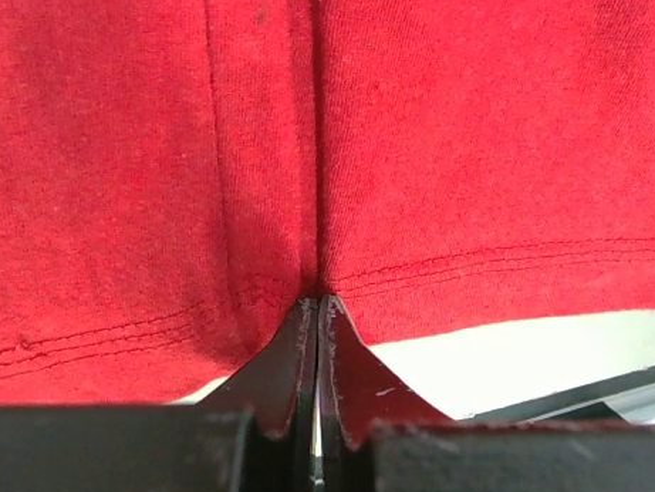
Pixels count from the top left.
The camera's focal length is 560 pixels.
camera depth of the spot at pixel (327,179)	4.9 inches
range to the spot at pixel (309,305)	5.3 inches
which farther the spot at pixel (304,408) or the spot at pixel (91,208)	The spot at pixel (91,208)
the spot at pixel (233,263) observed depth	5.0 inches
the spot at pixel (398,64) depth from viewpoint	4.6 inches
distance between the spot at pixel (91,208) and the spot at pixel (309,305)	2.1 inches
